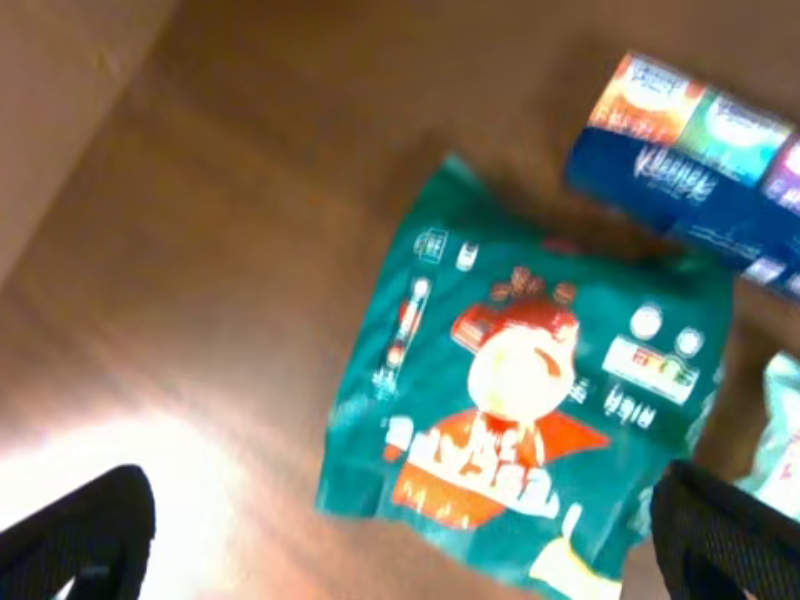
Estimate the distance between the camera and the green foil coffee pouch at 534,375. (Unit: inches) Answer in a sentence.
The distance between the lens and the green foil coffee pouch at 534,375 is 11.6 inches.
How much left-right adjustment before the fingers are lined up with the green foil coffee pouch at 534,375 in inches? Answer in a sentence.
The left-right offset of the green foil coffee pouch at 534,375 with respect to the end effector is 2.6 inches right.
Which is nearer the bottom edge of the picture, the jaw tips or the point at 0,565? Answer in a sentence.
The point at 0,565 is closer to the bottom edge than the jaw tips.
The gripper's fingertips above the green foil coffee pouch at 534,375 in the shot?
No.
